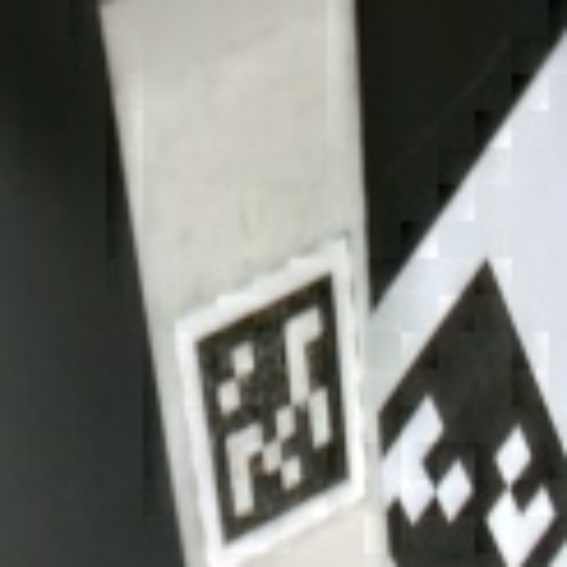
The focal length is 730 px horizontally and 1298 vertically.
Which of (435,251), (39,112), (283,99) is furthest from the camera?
(435,251)

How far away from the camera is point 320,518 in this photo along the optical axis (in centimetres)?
10.8

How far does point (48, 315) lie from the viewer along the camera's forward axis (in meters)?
0.119

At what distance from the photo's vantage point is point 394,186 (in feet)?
0.436

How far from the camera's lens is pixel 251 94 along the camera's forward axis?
8.8cm

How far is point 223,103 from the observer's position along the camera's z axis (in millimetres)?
87

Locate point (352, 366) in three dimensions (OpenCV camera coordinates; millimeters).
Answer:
(10, 7, 103)

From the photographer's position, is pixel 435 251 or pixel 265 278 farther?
pixel 435 251

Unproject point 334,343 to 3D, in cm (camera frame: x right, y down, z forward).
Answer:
(0.7, 0.5, 10.1)

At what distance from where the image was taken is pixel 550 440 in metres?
0.159

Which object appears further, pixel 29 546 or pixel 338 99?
pixel 29 546

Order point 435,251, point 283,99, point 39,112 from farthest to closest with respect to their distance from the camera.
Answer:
point 435,251 > point 39,112 > point 283,99

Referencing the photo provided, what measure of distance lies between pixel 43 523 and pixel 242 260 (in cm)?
5.7

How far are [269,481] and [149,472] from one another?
36mm

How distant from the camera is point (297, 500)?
106mm

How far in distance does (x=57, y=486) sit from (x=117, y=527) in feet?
0.040

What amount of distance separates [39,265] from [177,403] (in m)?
0.035

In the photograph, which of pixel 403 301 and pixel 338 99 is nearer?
pixel 338 99

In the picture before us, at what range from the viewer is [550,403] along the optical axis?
157 mm

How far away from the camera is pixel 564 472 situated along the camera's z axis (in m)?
0.162

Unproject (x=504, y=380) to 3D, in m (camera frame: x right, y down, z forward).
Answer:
(0.044, 0.011, 0.151)

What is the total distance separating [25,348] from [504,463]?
3.86 inches

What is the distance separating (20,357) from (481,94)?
85 millimetres
